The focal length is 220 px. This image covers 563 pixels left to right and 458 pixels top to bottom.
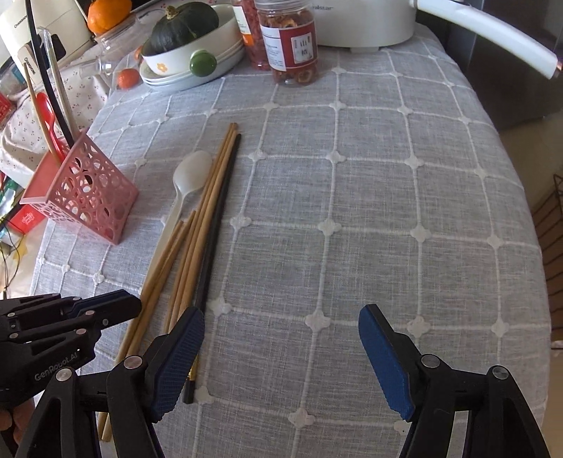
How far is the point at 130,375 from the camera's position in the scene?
60 millimetres

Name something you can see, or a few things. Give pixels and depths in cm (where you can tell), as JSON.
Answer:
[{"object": "basket", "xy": [88, 190], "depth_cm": 17.8}, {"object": "green squash", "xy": [186, 31], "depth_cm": 22.9}, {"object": "chopsticks", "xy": [190, 243], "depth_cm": 20.2}, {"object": "long handle", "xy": [485, 31]}]

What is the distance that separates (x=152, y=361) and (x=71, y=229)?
294mm

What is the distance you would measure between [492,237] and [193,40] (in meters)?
0.384

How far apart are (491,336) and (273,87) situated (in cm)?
32.9

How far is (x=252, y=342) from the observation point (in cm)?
16.7

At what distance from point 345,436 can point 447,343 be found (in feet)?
0.307

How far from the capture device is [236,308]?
0.586 ft

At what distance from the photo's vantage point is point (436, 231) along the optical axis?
174 millimetres

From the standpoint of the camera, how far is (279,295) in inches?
7.00

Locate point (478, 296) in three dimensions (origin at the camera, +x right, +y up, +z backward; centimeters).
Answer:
(14.6, -4.4, -14.8)

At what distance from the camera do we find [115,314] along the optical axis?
15.0cm

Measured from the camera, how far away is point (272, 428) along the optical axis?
0.456ft

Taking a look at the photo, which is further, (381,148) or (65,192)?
(381,148)

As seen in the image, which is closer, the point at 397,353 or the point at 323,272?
the point at 397,353

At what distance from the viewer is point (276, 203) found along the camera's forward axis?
208mm

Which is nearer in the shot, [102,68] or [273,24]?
[273,24]

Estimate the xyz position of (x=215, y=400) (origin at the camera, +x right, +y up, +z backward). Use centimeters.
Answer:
(-4.8, -11.6, -15.3)
